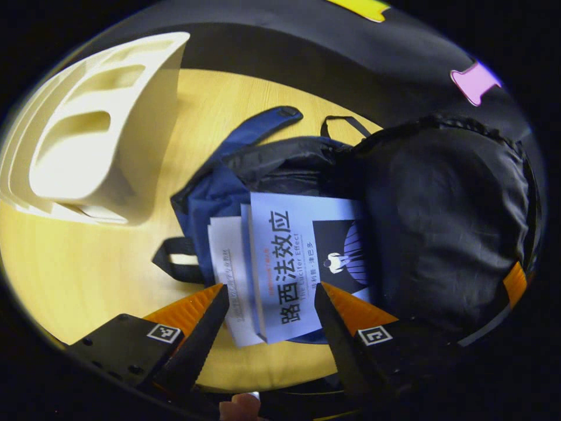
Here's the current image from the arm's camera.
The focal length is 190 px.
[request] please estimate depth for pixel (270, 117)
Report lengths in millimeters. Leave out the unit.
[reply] 314
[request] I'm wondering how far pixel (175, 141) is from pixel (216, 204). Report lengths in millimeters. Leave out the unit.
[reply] 146
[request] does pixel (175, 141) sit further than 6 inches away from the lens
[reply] yes
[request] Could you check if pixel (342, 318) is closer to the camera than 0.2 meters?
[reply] yes
